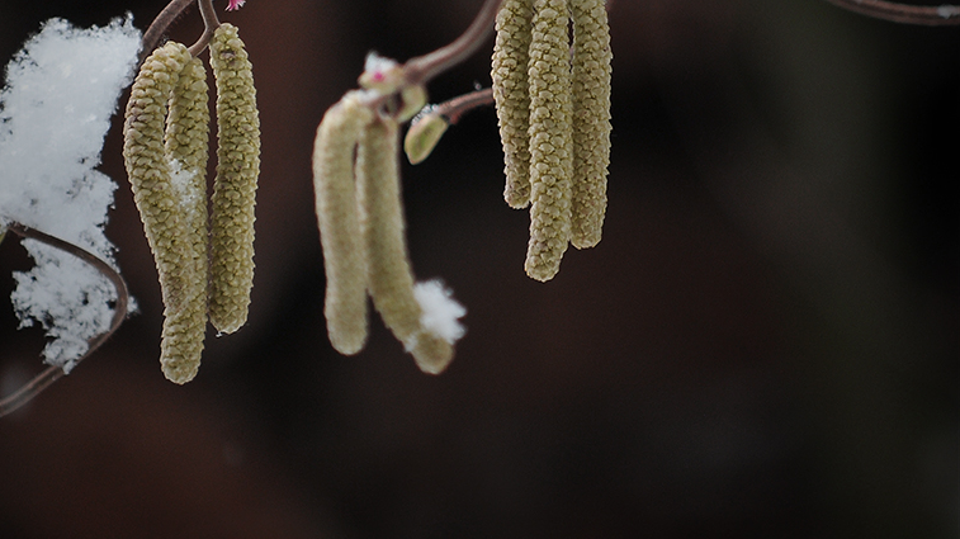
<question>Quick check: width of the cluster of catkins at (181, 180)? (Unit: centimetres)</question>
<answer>About 1.6 cm.</answer>
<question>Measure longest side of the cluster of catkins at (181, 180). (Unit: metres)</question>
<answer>Probably 0.043 m.</answer>
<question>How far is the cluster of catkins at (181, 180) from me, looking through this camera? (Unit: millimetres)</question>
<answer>The camera is 133 mm from the cluster of catkins at (181, 180).</answer>
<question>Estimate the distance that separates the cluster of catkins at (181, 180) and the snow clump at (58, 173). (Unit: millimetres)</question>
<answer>22 mm or so.</answer>
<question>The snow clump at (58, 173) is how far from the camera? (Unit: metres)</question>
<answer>Around 0.145 m.</answer>
